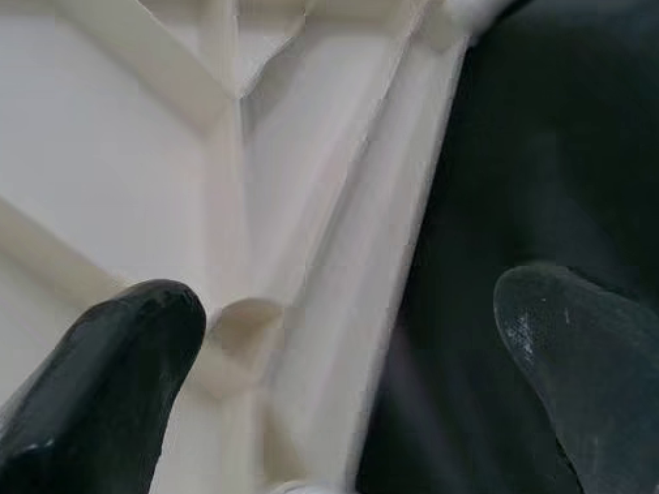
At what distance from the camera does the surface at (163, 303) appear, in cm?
8.4
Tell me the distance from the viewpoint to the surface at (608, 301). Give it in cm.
7.8
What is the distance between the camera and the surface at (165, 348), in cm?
8.2
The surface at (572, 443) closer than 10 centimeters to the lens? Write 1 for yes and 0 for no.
1
